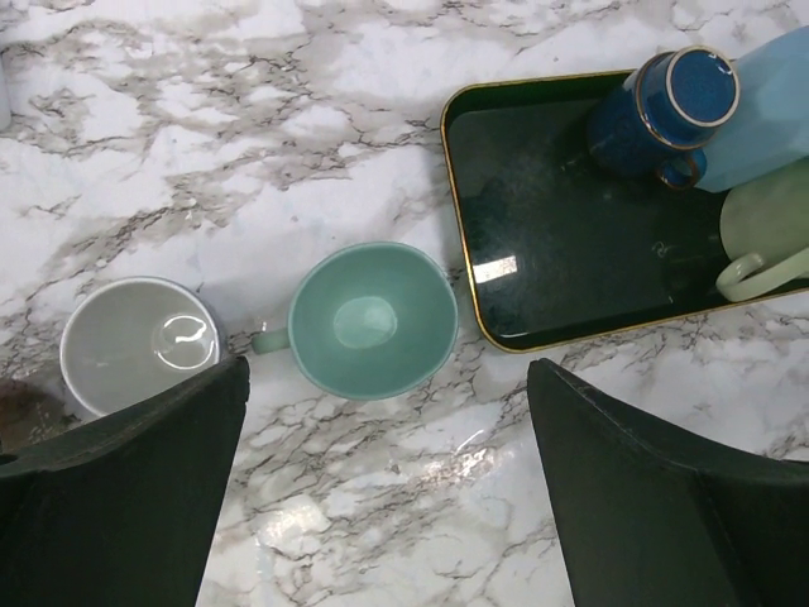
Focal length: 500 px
Which way along the image's horizontal axis does the teal cup near [372, 323] need to go to meet the dark blue mug near [652, 125]? Reply with left or right. right
Is the teal cup near [372, 323] over 1 inch across? Return a boolean. true
left or right: which way does the tray near [579, 252] go to reach the teal cup near [372, 323]? left
Estimate the width of the dark blue mug near [652, 125]: is it below 4 inches? Return a boolean. true
